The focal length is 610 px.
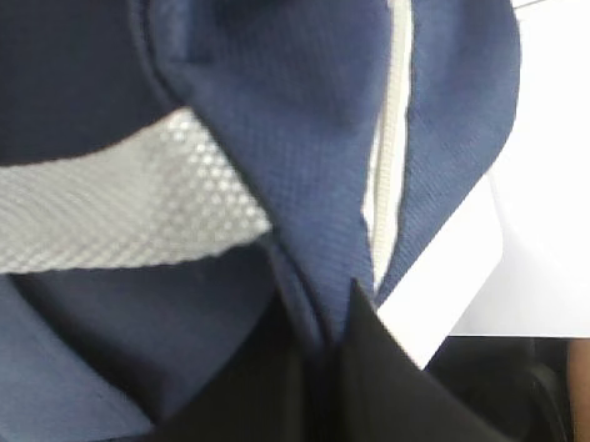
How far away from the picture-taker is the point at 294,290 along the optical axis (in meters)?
0.095

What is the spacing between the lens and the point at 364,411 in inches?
2.95

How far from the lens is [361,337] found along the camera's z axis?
94mm

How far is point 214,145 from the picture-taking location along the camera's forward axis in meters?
0.088

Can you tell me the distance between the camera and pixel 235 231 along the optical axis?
8.9 centimetres

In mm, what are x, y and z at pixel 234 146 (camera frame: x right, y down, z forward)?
(-9, -11, 88)

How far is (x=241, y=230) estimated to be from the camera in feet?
0.293

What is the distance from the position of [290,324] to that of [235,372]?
0.63 inches

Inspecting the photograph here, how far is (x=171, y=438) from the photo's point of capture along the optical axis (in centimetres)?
6.7

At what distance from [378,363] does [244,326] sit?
0.122ft

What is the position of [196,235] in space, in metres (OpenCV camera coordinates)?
(-0.014, 0.002, 0.090)

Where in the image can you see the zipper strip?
(386,154)

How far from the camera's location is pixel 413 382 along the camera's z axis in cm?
8.2
